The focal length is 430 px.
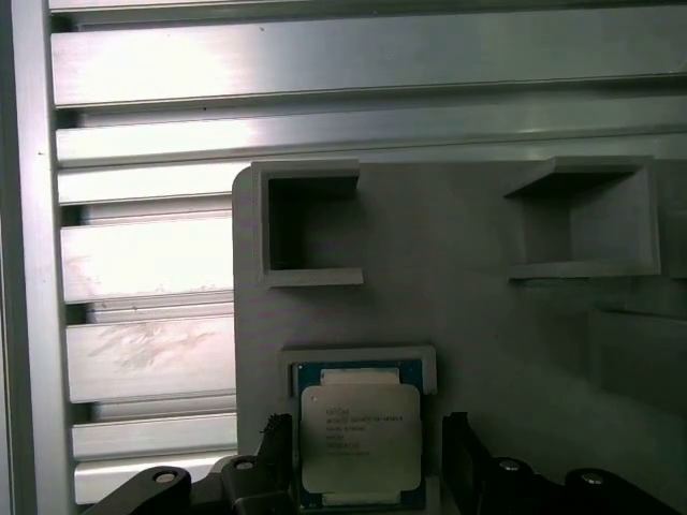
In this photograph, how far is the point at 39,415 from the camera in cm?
16.8

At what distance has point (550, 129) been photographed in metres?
0.179

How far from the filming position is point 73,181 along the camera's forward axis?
17.2 cm

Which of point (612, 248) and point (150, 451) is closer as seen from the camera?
point (612, 248)

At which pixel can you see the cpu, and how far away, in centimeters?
(359,433), 15.0 centimeters

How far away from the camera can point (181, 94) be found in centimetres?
17.4

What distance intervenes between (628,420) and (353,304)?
0.121m

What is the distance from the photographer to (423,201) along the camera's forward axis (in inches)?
6.68

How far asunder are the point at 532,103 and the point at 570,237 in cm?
5.9

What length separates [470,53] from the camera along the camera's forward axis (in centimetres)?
17.9

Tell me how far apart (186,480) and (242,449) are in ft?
0.209

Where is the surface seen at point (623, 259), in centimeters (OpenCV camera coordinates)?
(9.4, -0.1, 14.0)

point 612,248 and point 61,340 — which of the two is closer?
point 612,248

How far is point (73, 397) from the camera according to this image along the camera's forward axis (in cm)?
16.9

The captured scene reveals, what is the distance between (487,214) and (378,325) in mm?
62

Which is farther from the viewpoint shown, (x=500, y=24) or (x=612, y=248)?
(x=500, y=24)

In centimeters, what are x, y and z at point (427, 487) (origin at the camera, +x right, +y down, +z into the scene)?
(3.1, 8.2, 15.4)

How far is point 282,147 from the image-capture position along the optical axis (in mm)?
175
